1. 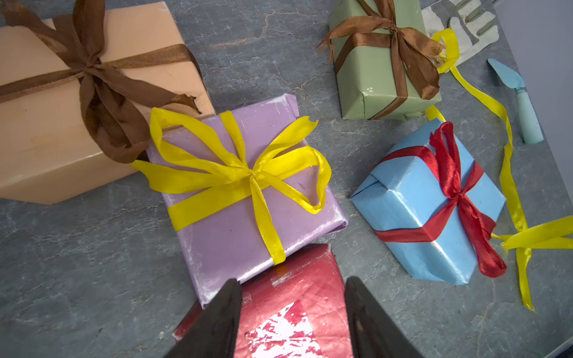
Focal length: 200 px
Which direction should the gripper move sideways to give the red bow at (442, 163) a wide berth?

left

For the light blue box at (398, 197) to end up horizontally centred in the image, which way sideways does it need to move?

left

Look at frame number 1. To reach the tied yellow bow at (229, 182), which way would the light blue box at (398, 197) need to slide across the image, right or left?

left

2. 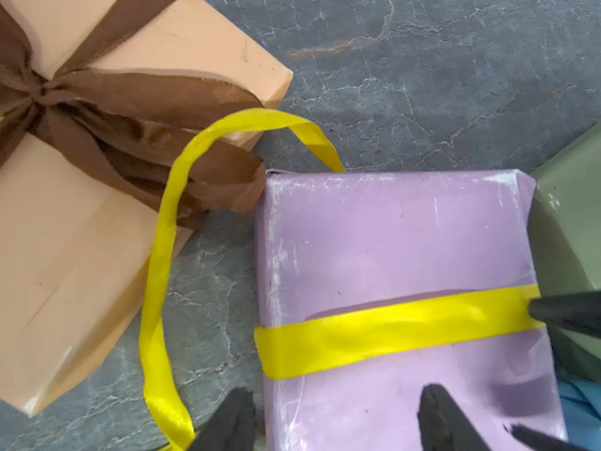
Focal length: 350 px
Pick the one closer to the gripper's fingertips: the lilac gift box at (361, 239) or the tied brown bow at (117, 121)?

the lilac gift box

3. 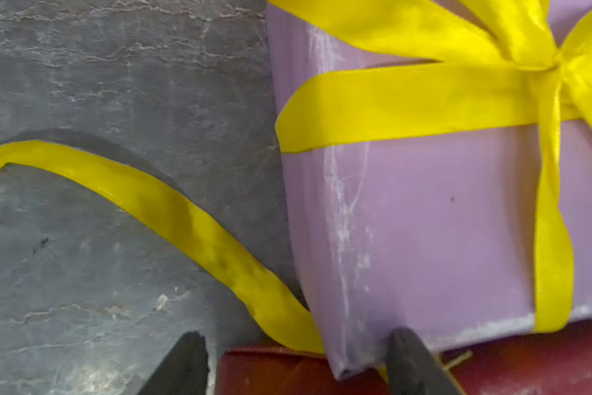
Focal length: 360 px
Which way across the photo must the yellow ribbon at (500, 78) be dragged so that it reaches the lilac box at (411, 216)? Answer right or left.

left

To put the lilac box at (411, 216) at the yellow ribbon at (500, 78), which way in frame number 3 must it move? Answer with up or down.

up

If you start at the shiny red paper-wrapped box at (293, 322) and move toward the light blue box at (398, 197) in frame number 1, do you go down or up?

up

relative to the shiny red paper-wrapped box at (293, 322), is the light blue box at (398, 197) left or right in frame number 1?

right

